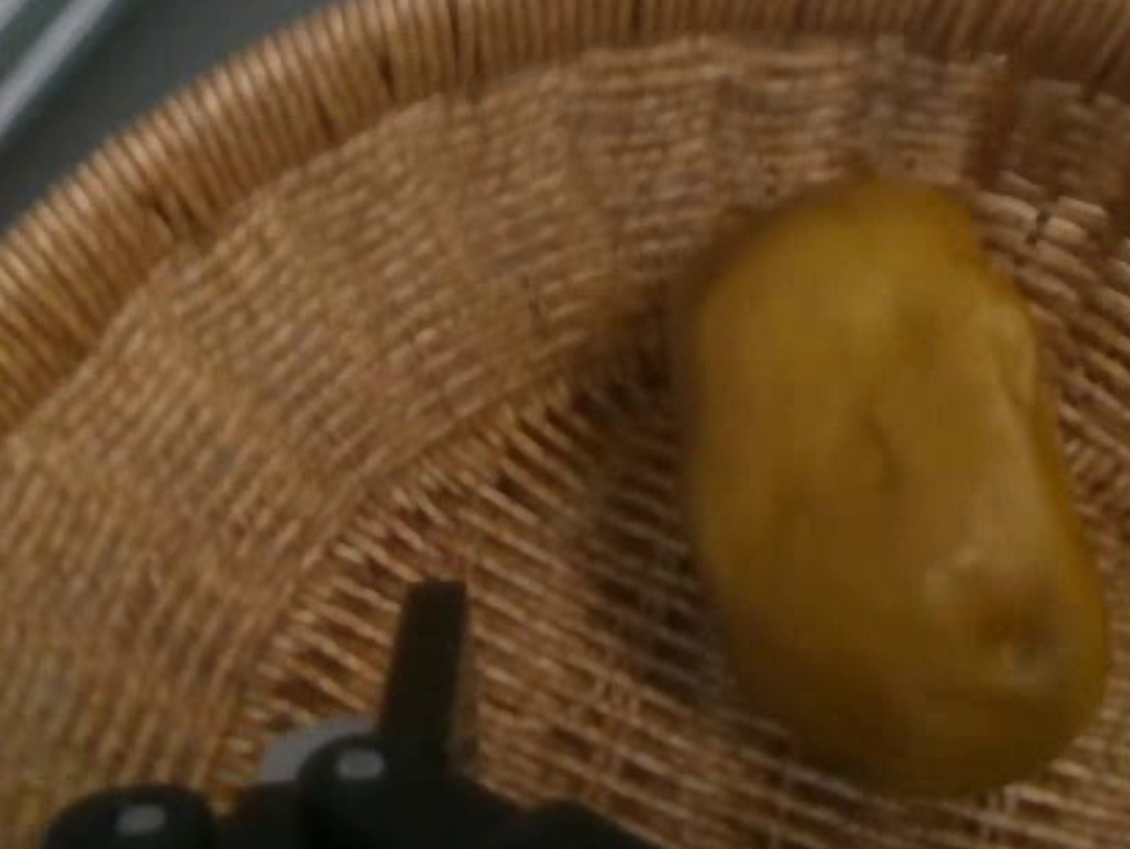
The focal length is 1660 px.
[request] Does the potato measure less than 100 millimeters from side to side?
A: Yes
B: No
[reply] A
[request] What's the span of the potato along its longest direction?
A: 55 millimeters
B: 92 millimeters
C: 154 millimeters
[reply] B
